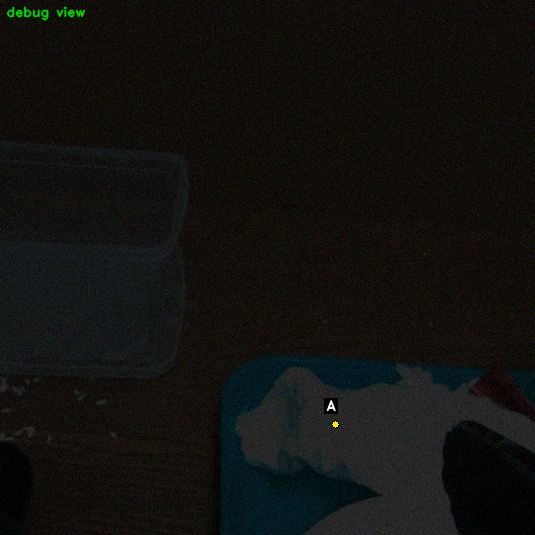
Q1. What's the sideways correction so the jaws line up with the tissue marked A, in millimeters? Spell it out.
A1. right: sixty-five millimetres

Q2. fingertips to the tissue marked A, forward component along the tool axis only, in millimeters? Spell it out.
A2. one hundred thirty-two millimetres

